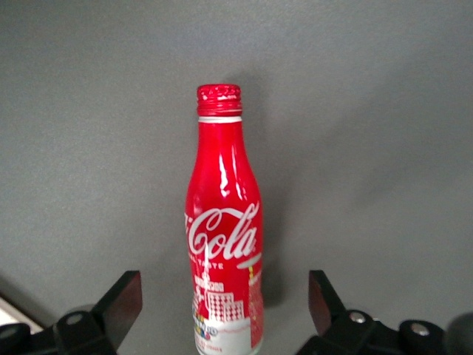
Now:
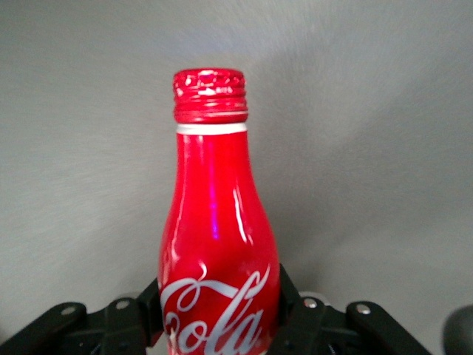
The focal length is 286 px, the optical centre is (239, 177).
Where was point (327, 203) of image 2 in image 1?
[286, 170]
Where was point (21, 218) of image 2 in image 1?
[33, 191]
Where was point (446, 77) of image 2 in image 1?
[378, 64]
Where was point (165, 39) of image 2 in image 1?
[149, 37]
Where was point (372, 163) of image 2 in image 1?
[321, 135]
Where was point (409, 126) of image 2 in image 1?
[350, 104]
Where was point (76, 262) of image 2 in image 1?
[81, 227]
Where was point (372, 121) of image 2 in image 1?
[320, 101]
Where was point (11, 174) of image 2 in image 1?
[23, 154]
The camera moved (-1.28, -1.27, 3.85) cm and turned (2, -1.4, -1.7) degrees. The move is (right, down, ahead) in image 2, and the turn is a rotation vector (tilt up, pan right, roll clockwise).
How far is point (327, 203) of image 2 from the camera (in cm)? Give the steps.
In image 1: (286, 170)
Lens distortion: small
Corrected for the turn = (286, 170) rotated by (-2, 1.4, 1.7) degrees = (293, 181)
Shift in x = 293 - 327 = -34 px
Pixels from centre = 293 - 239 = 54 px
Depth = (focal length · move right - pixels from centre · move ahead) / shift = (286 · (-1.28) - 54 · 3.85) / (-34) = (-366.08 - 207.9) / (-34) = -573.98 / (-34) = 16.9 cm
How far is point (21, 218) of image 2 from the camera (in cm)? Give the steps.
In image 1: (33, 191)
Lens distortion: small
Corrected for the turn = (33, 191) rotated by (-2, 1.4, 1.7) degrees = (43, 195)
Shift in y = 195 - 218 = -23 px
Pixels from centre = 195 - 177 = 18 px
Depth = (focal length · move down - pixels from centre · move ahead) / shift = (286 · (-1.27) - 18 · 3.85) / (-23) = (-363.22 - 69.3) / (-23) = -432.52 / (-23) = 18.8 cm
